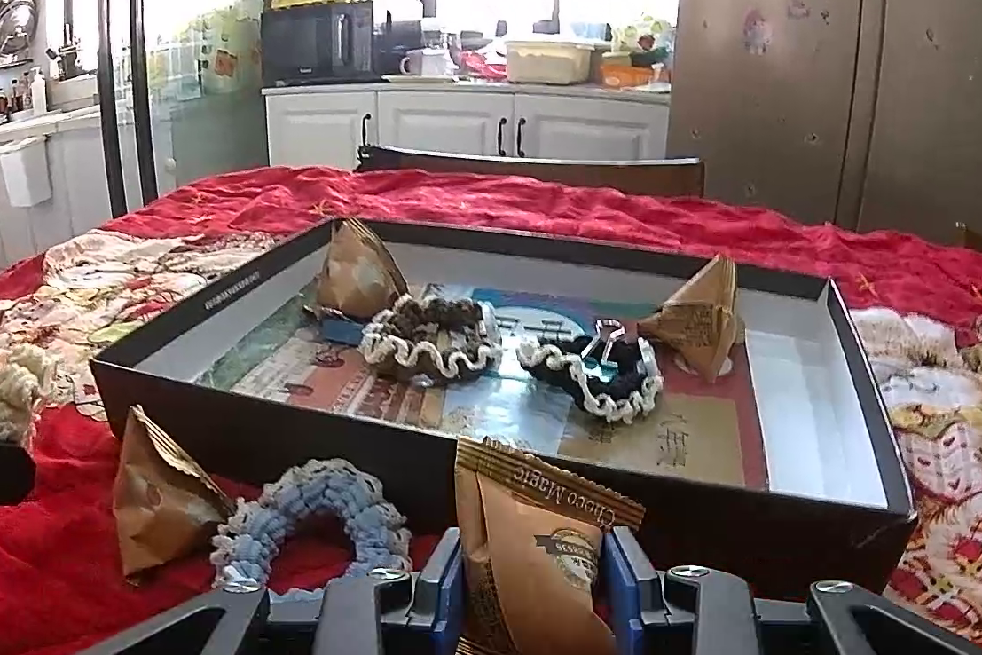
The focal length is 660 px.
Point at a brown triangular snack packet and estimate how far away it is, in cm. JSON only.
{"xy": [698, 322], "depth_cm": 30.8}
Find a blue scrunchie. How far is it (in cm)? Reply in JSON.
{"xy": [255, 535], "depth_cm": 19.7}
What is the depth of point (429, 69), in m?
1.894
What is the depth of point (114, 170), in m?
1.583
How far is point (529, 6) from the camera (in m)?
2.047
